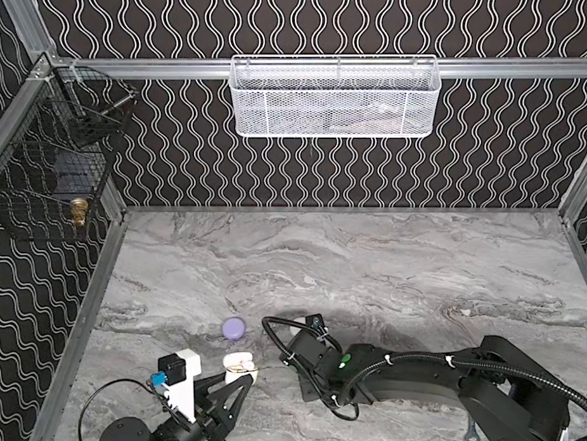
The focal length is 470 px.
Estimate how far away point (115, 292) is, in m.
1.07
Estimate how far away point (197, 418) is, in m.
0.63
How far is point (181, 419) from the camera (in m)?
0.64
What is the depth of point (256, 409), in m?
0.91
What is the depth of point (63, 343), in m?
1.03
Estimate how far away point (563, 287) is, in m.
1.08
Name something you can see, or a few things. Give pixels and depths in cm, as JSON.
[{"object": "purple earbud charging case", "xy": [234, 329], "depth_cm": 100.4}, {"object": "white wire mesh basket", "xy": [304, 96], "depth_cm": 103.8}, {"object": "brass fitting in basket", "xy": [78, 205], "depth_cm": 83.1}, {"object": "black wire basket", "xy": [45, 175], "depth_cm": 95.8}]
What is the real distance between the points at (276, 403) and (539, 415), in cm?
52.0
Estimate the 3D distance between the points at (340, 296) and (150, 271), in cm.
45.0
